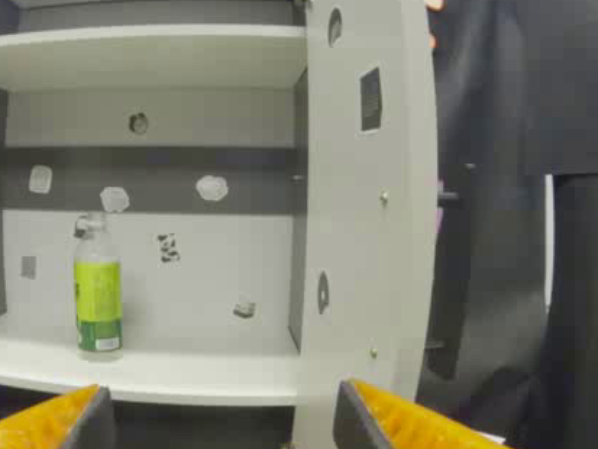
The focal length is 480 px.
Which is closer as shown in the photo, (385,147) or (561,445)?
(385,147)

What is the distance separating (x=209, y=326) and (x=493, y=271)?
0.716 metres

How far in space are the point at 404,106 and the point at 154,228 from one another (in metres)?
0.574

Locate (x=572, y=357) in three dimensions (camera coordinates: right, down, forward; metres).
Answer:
(0.637, 0.338, 0.886)

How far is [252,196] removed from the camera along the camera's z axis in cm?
74.3

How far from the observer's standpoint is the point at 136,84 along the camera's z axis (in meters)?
0.679

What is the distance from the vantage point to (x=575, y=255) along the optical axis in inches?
35.88

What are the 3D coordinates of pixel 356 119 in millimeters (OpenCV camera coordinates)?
(42, -82, 315)

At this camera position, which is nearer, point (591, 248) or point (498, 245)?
point (591, 248)

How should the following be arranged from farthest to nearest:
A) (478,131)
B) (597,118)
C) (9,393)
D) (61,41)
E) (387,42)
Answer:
(478,131) > (597,118) > (9,393) > (61,41) > (387,42)

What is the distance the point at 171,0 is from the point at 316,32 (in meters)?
0.401

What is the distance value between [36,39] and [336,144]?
373 millimetres

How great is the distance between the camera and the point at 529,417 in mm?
1041

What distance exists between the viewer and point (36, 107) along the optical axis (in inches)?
26.21

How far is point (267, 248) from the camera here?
2.469 feet

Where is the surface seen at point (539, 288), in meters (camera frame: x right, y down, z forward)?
(0.635, 0.191, 1.089)

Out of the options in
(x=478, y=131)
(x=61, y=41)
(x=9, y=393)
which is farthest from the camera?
(x=478, y=131)

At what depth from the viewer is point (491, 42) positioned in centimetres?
105.6

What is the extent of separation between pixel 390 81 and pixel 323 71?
18.7 centimetres

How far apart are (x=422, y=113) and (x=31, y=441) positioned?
0.731 feet

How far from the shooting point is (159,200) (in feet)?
2.356

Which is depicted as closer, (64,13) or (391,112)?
(391,112)

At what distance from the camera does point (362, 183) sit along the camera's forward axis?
11.82 inches
